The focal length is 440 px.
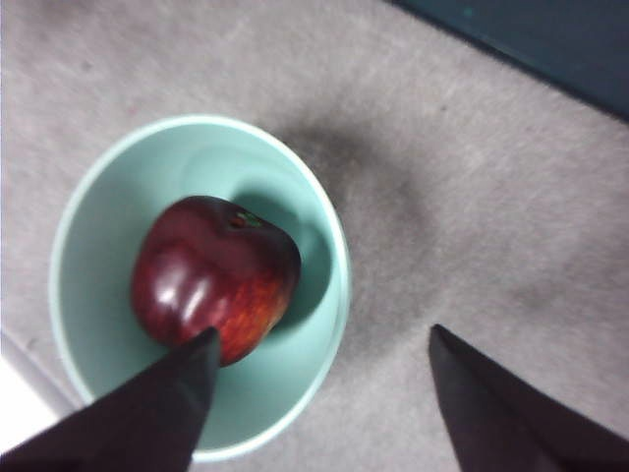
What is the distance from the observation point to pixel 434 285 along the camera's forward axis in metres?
0.185

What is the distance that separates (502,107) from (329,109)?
7.4 cm

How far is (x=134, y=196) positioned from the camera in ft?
0.594

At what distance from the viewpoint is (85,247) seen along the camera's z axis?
0.567 feet

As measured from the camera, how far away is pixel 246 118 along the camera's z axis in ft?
0.709

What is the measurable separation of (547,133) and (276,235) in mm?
115

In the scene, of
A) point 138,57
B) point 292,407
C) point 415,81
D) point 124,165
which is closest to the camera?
point 292,407

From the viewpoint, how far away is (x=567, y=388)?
0.169m

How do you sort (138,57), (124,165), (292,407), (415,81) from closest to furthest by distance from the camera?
(292,407) < (124,165) < (415,81) < (138,57)

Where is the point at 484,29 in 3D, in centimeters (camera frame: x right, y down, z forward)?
(6.5, -8.3, 18.0)

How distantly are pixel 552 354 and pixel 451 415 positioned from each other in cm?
8.8

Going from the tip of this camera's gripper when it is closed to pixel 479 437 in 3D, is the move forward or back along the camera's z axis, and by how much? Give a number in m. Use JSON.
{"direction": "back", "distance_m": 0.032}

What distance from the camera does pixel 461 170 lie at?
0.185 metres

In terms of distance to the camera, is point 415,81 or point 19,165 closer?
point 415,81

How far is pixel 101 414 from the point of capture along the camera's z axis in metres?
0.079

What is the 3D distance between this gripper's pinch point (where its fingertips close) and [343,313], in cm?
1.4

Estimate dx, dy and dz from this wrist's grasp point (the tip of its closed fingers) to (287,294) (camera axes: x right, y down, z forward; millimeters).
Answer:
(-15, -6, 50)

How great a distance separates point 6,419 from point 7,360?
0.032m

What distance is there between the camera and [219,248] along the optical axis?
0.160 m

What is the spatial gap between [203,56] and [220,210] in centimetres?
9.9

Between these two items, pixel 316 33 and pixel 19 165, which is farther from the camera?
pixel 19 165

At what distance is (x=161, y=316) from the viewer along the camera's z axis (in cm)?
15.6

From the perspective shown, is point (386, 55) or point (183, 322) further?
point (386, 55)

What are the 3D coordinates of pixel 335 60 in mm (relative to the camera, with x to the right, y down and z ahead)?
(6, -80, 204)

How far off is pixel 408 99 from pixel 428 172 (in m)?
0.034

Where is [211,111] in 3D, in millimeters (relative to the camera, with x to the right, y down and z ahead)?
(-55, -62, 222)

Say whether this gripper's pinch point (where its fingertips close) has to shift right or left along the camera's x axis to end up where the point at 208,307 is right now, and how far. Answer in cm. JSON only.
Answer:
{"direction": "left", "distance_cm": 4.0}
